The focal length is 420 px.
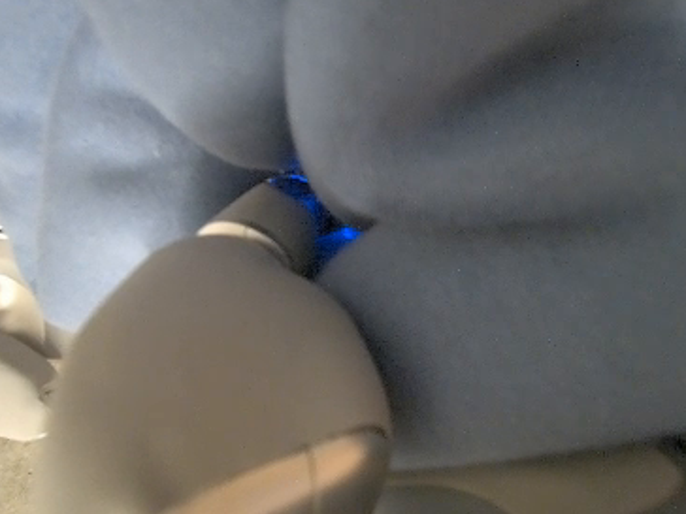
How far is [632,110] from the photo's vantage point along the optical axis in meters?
0.051

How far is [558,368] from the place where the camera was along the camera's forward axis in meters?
0.055

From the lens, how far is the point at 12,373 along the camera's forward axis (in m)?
0.258

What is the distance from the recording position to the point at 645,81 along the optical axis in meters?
0.051

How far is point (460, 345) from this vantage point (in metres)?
0.058

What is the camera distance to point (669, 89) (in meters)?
0.050
